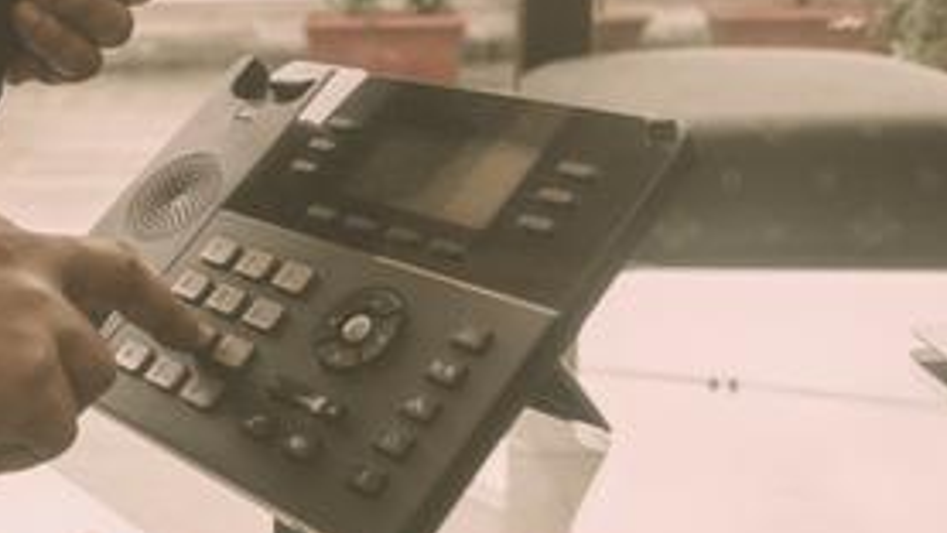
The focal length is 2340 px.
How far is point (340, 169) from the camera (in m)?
0.78
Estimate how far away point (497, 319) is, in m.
0.68
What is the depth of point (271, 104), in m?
0.84
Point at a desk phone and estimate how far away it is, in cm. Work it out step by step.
Position in the image: (370, 285)
Edge pixels: (138, 428), (658, 121)
Size in the image = √((658 − 138)² + (428 − 121)²) = 604 px
Physical size ≈ 18.5 cm
Distance from the camera = focal length × physical size ÷ size in the image = 2340 × 18.5 ÷ 604 = 71.7 cm
